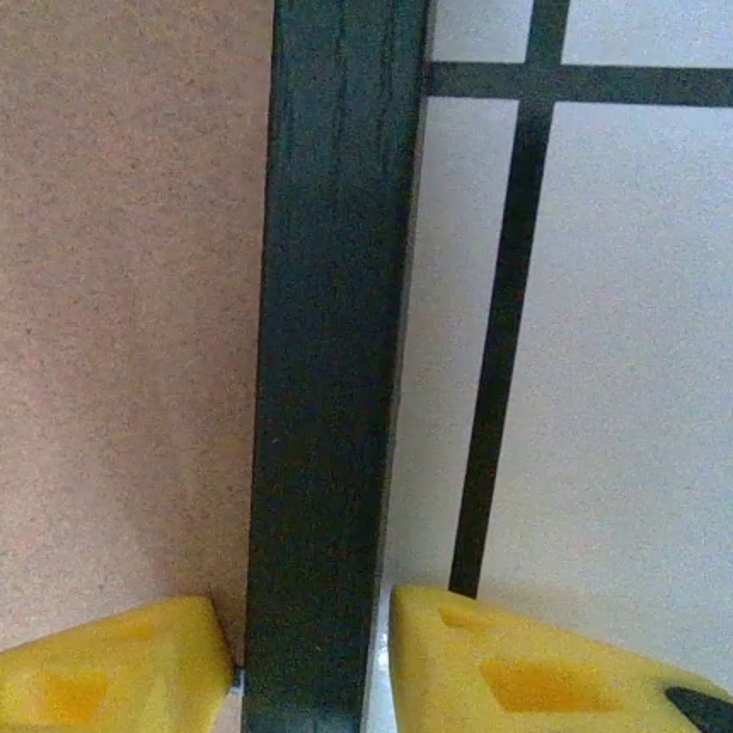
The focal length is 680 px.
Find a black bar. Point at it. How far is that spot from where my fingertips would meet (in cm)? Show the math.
Where the fingertips would meet: at (292, 623), depth ≈ 9.3 cm
Black bar: at (348, 79), depth ≈ 7.0 cm
Ahead = object depth − fingertip depth = 7.0 − 9.3 = -2.3 cm
Right of the fingertips ≈ 0.5 cm
Down from the fingertips ≈ -6.5 cm
Total distance = √(ahead² + right² + down²) = √((-2.3)² + 0.5² + (-6.5)²) = 6.9 cm
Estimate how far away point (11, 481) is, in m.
0.106
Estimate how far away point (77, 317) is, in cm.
9.7
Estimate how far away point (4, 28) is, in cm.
9.0
